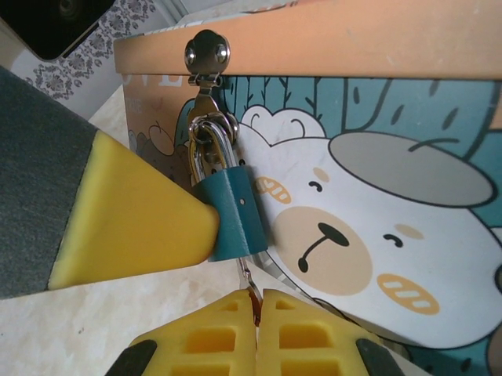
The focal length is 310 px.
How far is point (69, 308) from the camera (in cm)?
27.2
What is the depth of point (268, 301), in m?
0.08
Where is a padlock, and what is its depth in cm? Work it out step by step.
Position in the image: (227, 191)
Opposite edges: (207, 120), (239, 257)
Apparent size = sqrt((239 - 207)^2 + (257 - 120)^2) = 141 px
True size ≈ 4.0 cm
Distance = focal length * true size / apparent size = 310 * 4.0 / 141 = 8.8 cm
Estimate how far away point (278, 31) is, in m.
0.07
